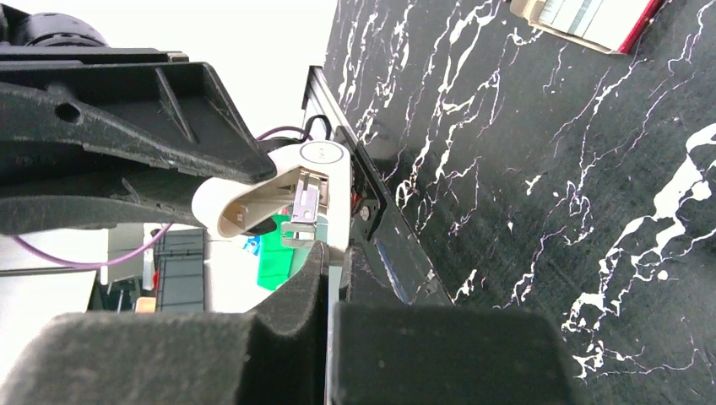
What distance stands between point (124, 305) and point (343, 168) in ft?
10.352

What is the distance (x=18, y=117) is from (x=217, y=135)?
7.0cm

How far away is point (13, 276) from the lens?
8.873 ft

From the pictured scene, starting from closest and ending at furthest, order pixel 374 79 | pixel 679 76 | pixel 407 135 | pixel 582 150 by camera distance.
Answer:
pixel 679 76, pixel 582 150, pixel 407 135, pixel 374 79

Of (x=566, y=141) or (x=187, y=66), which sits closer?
(x=187, y=66)

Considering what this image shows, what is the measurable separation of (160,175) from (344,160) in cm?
9.1

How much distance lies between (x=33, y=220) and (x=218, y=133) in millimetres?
93

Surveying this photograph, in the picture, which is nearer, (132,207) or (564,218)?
(132,207)

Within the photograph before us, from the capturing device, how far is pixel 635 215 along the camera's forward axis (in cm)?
18.9

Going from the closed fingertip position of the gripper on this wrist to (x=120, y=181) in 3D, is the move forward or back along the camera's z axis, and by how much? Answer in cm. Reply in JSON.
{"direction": "forward", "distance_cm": 2.4}

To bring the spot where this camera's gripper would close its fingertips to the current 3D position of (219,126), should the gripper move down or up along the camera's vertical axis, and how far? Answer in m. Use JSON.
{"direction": "up", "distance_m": 0.054}

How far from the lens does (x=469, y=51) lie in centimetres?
30.7

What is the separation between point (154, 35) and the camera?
23.58 inches

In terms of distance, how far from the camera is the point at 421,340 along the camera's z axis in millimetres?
32

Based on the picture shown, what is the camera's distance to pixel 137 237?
102.6 cm

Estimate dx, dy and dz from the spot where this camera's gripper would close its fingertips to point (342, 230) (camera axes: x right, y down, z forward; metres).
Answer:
(0.002, -0.009, -0.013)

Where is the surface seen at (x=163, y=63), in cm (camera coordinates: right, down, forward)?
(-9.1, -6.6, 16.9)

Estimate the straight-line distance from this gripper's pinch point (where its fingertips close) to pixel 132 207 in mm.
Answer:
98

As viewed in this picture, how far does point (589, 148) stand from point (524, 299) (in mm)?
108

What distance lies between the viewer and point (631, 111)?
0.626 feet

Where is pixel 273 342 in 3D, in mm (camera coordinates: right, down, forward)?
(-10, 16, 43)

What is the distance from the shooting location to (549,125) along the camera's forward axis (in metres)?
0.236

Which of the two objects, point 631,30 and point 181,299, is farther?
point 181,299

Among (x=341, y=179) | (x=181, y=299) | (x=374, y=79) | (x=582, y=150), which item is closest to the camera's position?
(x=341, y=179)

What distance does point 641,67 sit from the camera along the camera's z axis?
0.611ft

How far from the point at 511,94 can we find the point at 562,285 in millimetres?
137

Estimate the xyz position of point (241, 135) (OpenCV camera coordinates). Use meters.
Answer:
(-0.052, -0.031, 0.161)
